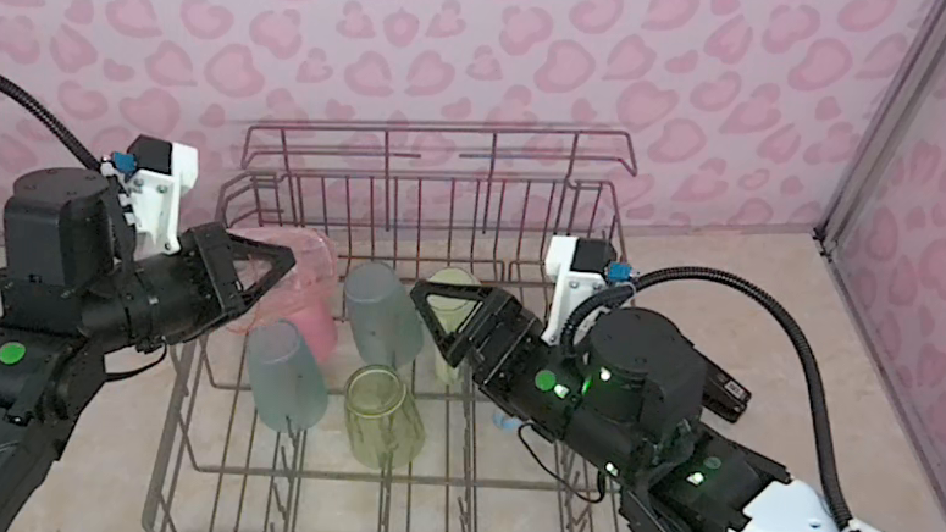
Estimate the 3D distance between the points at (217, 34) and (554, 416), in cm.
62.4
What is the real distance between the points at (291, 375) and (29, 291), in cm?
41.3
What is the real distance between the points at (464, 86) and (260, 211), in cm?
29.0
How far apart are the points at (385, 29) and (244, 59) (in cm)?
16.6
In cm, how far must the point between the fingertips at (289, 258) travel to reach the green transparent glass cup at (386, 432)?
33.7
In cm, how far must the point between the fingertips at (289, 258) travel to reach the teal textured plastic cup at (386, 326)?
31.1
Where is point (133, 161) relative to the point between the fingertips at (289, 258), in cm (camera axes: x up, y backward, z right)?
6.6, 5.9, -10.9
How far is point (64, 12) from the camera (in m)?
1.010
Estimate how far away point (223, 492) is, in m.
0.959
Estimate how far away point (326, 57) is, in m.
1.064
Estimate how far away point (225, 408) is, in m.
1.025
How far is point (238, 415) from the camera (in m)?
1.016
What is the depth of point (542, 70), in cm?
107.7
